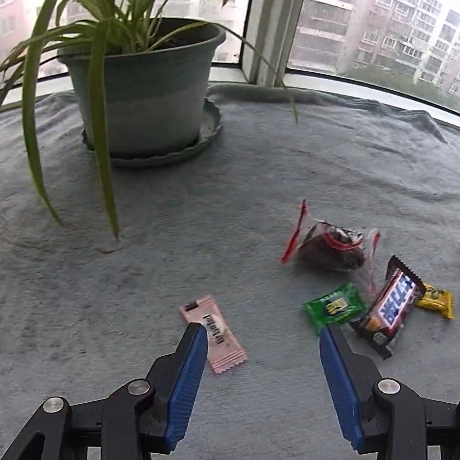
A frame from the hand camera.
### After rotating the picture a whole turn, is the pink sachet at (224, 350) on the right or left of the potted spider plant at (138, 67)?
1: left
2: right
2

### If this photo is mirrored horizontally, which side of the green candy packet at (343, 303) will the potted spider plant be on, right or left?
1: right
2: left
1

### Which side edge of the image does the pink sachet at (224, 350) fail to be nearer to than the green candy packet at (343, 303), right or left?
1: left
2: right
2

